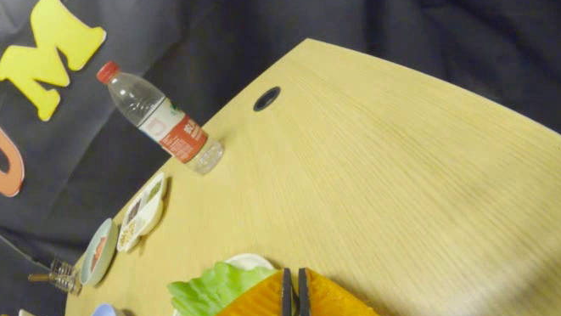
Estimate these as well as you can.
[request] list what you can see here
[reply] A plastic bottle with a red cap, a divided white dish, a bowl, a green leafy item on a white plate, orange gripper fingers, a wooden table, a dark cloth backdrop and yellow and orange cutouts.
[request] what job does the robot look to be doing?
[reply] It looks like some food prep or plating, with the gripper right by the green leafy item on the plate.
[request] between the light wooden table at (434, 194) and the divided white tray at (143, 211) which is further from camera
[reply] The divided white tray
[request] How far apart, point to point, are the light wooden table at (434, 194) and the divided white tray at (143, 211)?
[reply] Approx. 0.471 m
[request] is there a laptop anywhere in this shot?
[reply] No, there's no laptop in view.
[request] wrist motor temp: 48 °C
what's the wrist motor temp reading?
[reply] 48 °C
